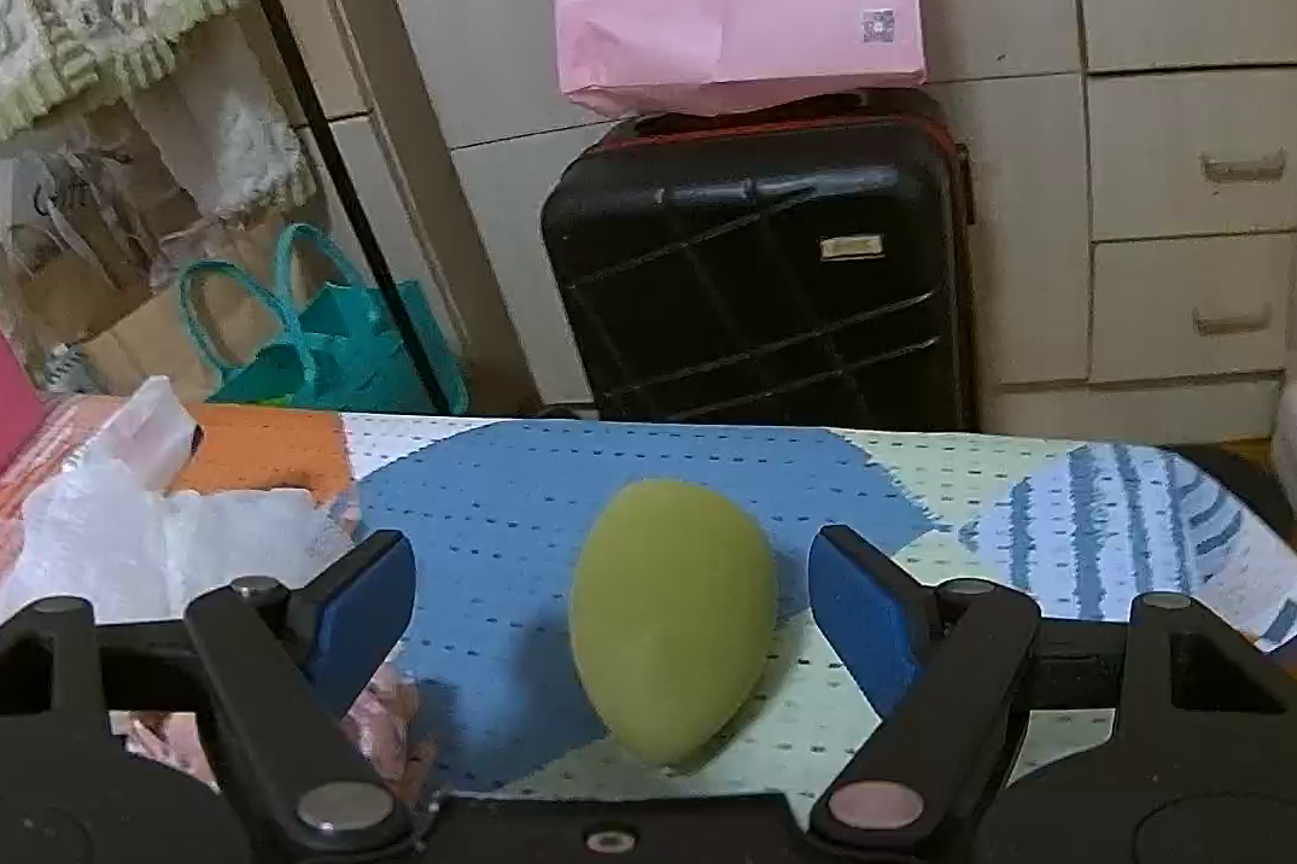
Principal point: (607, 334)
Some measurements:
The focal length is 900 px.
Prompt: Estimate the camera-relative 3D coordinates of the green egg-shaped sponge. Units: inches. Axes: x forward, y left, z up.
Response: (6.0, -0.4, -1.7)

